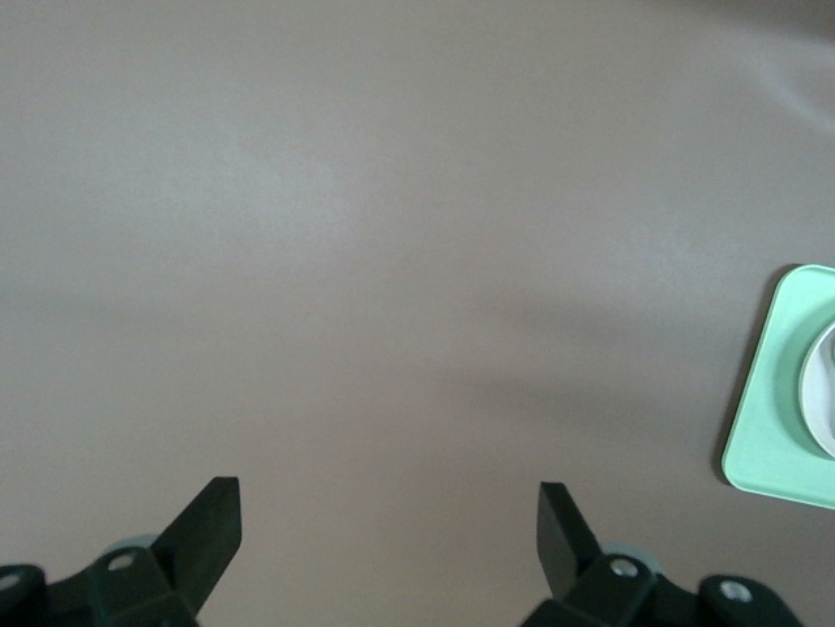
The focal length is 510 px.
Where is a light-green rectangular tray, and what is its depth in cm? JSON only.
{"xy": [773, 457], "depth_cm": 58.0}
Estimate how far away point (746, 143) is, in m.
0.542
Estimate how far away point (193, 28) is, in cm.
52.1
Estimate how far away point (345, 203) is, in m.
0.545
